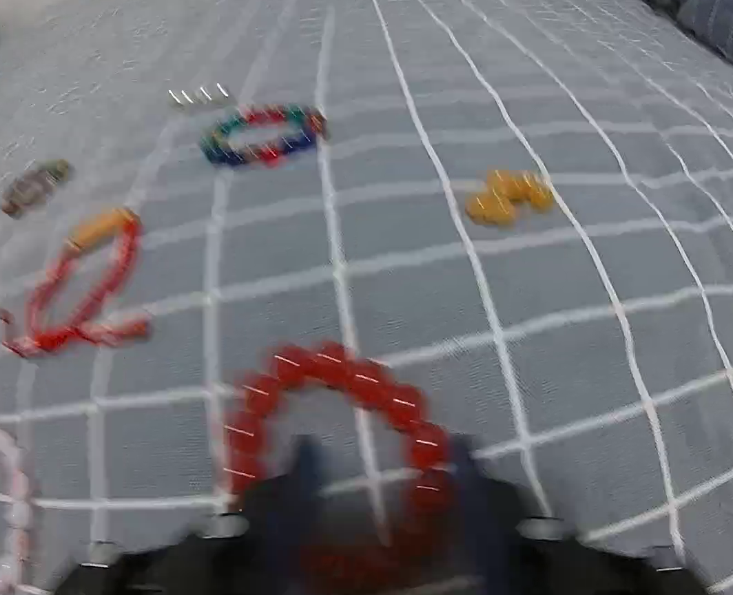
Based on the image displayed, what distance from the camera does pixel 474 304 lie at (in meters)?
0.144

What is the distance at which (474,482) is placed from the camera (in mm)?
92

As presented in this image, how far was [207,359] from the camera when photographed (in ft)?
0.464

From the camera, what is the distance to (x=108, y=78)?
0.356 m

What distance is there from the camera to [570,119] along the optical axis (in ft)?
0.672

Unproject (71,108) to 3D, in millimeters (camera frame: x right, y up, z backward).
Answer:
(-303, 203, -327)

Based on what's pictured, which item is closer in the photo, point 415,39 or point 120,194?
point 120,194

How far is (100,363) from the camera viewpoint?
145 millimetres

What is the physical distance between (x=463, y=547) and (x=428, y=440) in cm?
3.4

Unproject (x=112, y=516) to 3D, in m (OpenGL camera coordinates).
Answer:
(-0.089, -0.072, -0.112)

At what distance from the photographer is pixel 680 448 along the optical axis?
0.353ft

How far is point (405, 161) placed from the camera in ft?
0.621

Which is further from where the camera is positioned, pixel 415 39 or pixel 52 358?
pixel 415 39

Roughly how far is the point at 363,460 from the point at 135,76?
41.9 centimetres

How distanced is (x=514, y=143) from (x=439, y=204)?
62 mm

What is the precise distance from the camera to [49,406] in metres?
0.137

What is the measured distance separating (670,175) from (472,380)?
16.5 centimetres

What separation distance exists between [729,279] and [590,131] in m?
0.108

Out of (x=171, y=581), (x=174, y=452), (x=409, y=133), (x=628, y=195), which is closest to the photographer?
(x=171, y=581)

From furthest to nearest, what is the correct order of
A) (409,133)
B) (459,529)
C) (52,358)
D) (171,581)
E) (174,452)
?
1. (409,133)
2. (52,358)
3. (174,452)
4. (459,529)
5. (171,581)

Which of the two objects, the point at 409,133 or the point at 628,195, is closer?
the point at 628,195

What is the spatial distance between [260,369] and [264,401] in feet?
0.039

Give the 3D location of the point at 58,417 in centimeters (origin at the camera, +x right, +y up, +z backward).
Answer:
(-12.7, -4.4, -13.4)
